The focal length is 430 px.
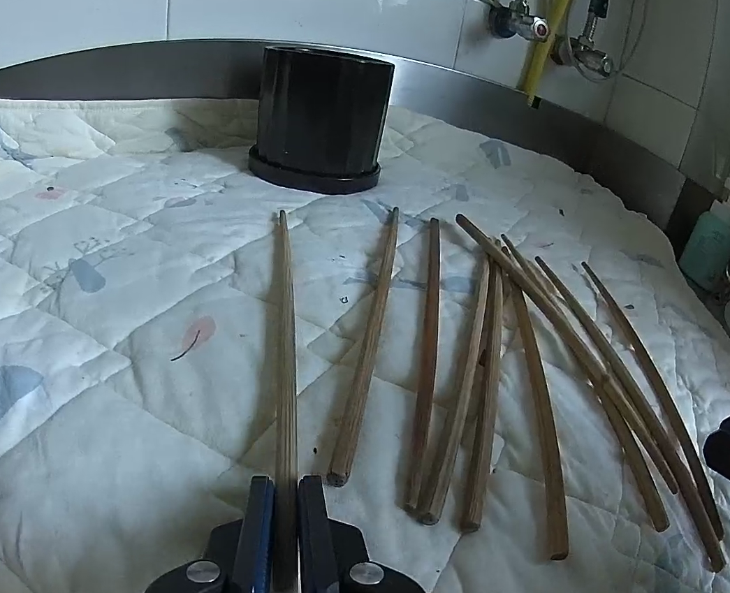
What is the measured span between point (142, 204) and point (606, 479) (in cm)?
31.7

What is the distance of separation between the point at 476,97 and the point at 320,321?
1.415 feet

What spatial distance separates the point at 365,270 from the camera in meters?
0.24

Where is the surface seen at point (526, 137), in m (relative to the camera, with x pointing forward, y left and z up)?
(0.556, -0.234, 0.232)

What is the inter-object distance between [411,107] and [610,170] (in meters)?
0.38

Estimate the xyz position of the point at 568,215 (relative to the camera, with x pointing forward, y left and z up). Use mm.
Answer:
(447, -232, 99)

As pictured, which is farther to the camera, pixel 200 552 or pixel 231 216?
pixel 231 216

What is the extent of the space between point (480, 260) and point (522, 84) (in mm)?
403

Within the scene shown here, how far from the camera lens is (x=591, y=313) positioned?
273mm

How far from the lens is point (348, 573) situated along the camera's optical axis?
6.5 cm

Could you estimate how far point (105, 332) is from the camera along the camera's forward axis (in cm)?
16.2

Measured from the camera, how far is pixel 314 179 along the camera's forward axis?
0.33 metres

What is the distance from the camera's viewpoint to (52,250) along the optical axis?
0.21 m

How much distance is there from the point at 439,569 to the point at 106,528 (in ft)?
0.34

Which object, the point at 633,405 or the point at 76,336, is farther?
the point at 633,405

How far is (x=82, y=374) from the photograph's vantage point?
140 millimetres

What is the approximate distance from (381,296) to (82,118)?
335mm

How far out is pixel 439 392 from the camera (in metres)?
0.18

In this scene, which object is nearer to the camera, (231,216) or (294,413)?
(294,413)

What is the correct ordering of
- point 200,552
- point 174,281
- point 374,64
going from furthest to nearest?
point 374,64
point 174,281
point 200,552

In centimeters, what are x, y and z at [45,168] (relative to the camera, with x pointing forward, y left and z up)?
(30.9, 28.6, 13.7)

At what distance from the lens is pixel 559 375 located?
205 millimetres

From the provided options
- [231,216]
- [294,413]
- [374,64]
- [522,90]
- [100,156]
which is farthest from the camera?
[522,90]
